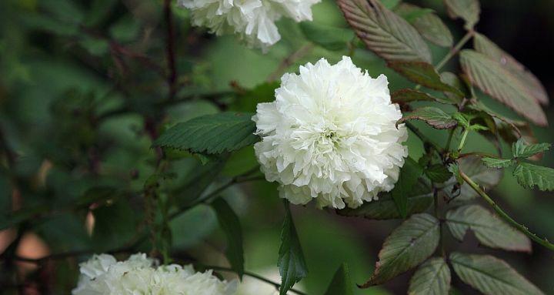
How wide does the hand have to open to take the white flower near (331,136)? No need to be exact.
=> 52 millimeters
Compute the norm of the vector from the thin twig near (423,136) to the green stem near (455,49). No need to be exact.
=> 59 millimeters
What is the depth value of the thin twig near (423,136)? No need to be exact.
=> 331 millimeters
